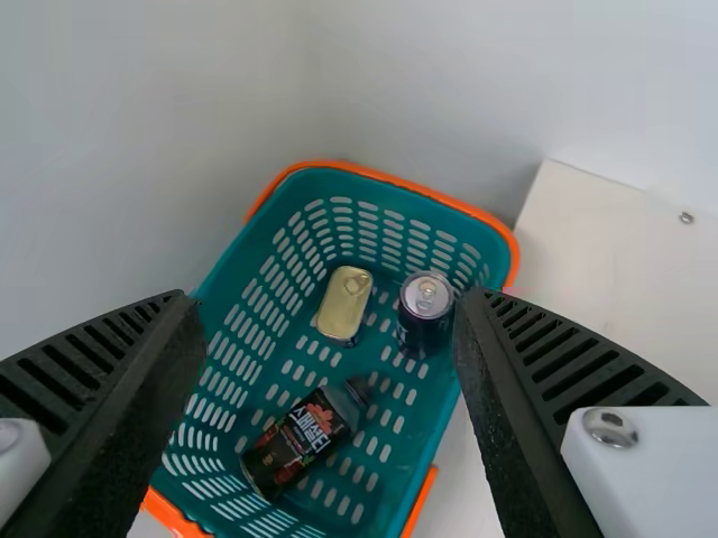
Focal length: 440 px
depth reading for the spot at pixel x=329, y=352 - 591 millimetres.
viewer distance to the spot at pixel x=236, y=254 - 441 millimetres.
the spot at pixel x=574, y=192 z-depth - 522 millimetres.
